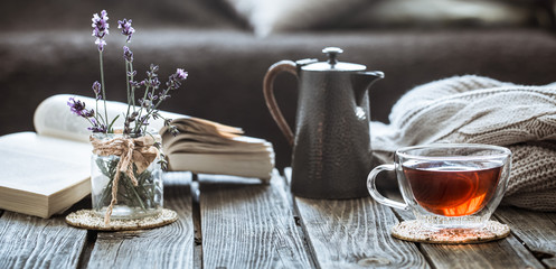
[INFO] the woven rattan coaster at (449,233) camera depth: 3.9 ft
[INFO] camera distance the dark gray teapot at (327,126) minus the glass teacup at (448,183): 0.7 ft
[INFO] foreground pick, the open book at (216,149) vs the lavender sprig at (149,84): the lavender sprig
[INFO] line length the dark gray teapot at (327,126) to the lavender sprig at (149,84): 0.8 ft
[INFO] point (482,42) vs point (550,186) nearer: point (550,186)
[INFO] estimated depth of point (349,185): 4.5 ft
[INFO] depth reading for point (363,160): 4.5 ft
